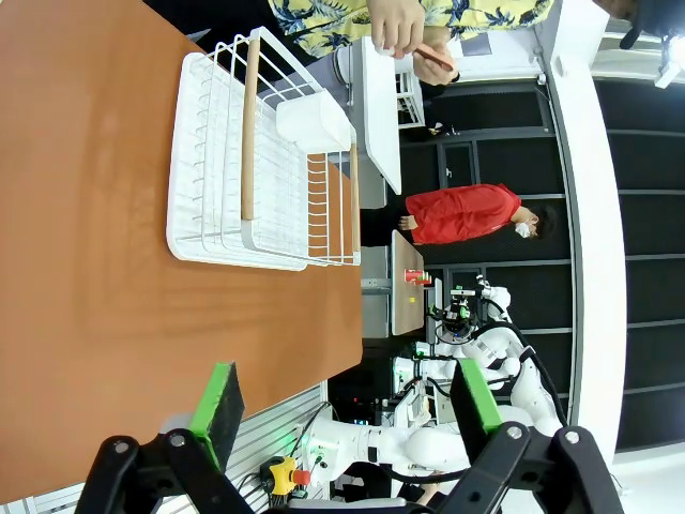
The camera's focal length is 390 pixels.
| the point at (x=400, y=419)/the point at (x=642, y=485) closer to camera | the point at (x=400, y=419) |
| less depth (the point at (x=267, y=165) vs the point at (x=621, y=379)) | the point at (x=267, y=165) |
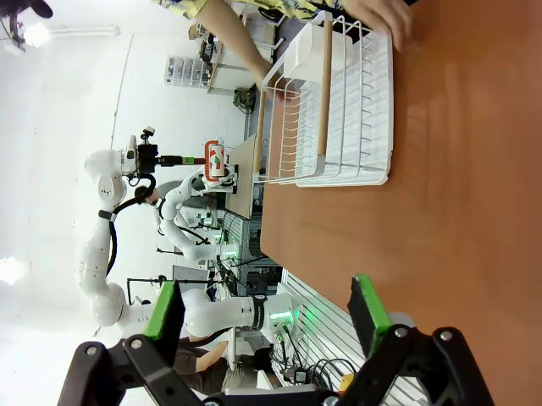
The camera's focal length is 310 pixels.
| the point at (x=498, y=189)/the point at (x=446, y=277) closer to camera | the point at (x=498, y=189) |
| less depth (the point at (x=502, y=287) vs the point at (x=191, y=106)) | the point at (x=502, y=287) |
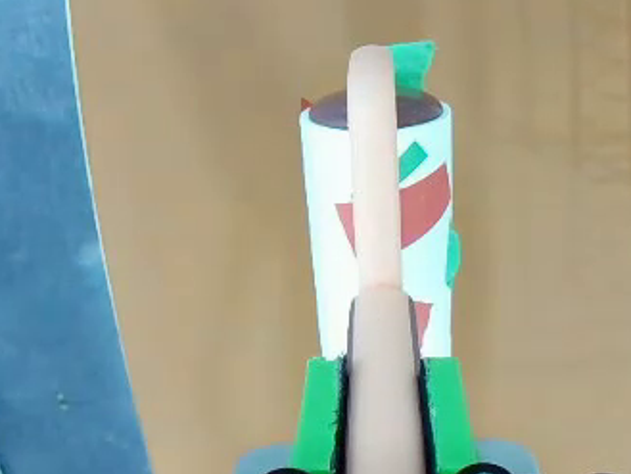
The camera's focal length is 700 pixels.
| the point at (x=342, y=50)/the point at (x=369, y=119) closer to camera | the point at (x=369, y=119) |
